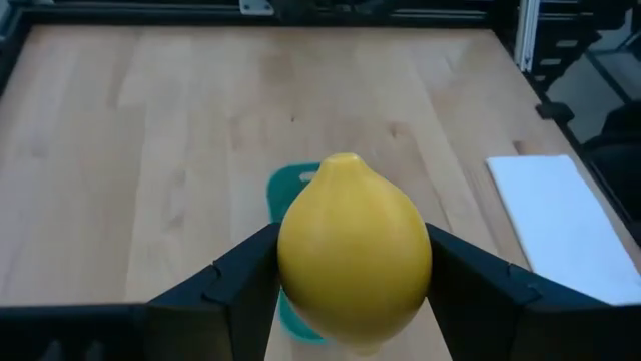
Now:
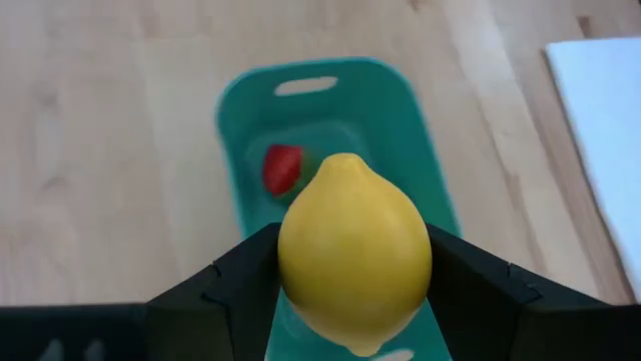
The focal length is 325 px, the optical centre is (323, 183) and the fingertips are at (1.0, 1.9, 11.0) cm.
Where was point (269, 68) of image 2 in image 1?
[297, 165]
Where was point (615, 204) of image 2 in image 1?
[545, 267]
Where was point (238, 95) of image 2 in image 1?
[279, 179]
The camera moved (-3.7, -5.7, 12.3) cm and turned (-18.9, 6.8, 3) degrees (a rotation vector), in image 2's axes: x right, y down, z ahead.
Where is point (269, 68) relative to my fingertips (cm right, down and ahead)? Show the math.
Same point in image 1: (297, 165)
Lens distortion: small
With the camera's turn undone = (297, 165) rotated by (18.9, -6.8, -3) degrees = (250, 52)
Parallax in x = 250 - 269 = -19 px
Pixels from centre = 250 - 323 = -73 px
Depth = (focal length * move right - pixels from centre * move ahead) / parallax = (325 * (-3.7) - (-73) * 12.3) / (-19) = (-1202.5 - (-897.9)) / (-19) = -304.6 / (-19) = 16.0 cm
Right of the camera = (x - centre x) * depth / focal length = (269 - 323) * 16.0 / 325 = -2.7 cm
Down from the camera = (y - centre y) * depth / focal length = (68 - 183) * 16.0 / 325 = -5.7 cm
From the fingertips = (right, down, depth) - fingertips = (-2.7, -5.7, 16.0) - (1.0, 1.9, 11.0) = (-3.7, -7.6, 5.0) cm
If I closed now, would that point be between the fingertips? no
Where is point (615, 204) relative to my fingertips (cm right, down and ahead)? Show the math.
Same point in image 1: (545, 267)
Lens distortion: small
With the camera's turn undone = (545, 267) rotated by (18.9, -6.8, -3) degrees = (489, 146)
Parallax in x = 489 - 615 = -126 px
Pixels from centre = 489 - 323 = 166 px
Depth = (focal length * move right - pixels from centre * move ahead) / parallax = (325 * (-3.7) - 166 * 12.3) / (-126) = (-1202.5 - 2041.8) / (-126) = -3244.3 / (-126) = 25.7 cm
Right of the camera ~ 23.4 cm
Down from the camera ~ 1.6 cm
From the fingertips = (right, down, depth) - fingertips = (23.4, 1.6, 25.7) - (1.0, 1.9, 11.0) = (22.4, -0.3, 14.7) cm
If I closed now, would that point be between the fingertips? no
